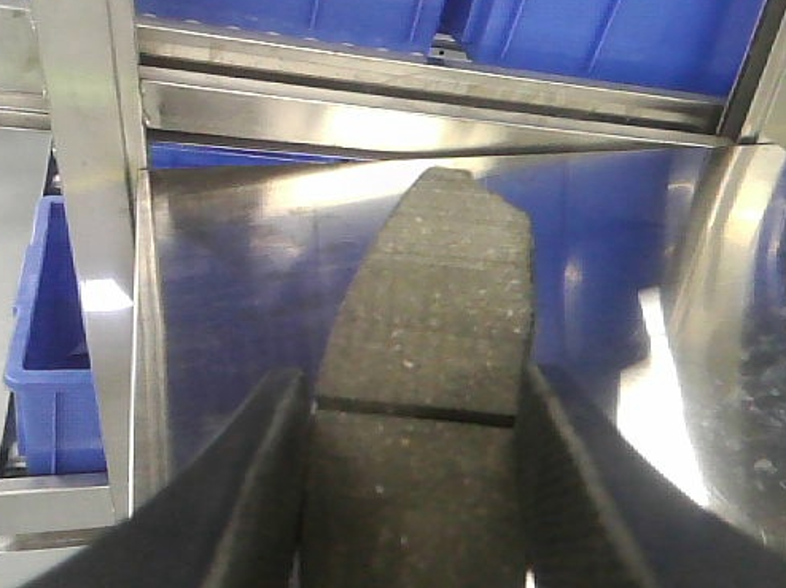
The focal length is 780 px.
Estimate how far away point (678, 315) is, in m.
0.539
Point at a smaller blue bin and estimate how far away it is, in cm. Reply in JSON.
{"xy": [48, 375], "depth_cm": 81.0}
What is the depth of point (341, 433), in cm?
11.9
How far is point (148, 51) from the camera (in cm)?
62.9
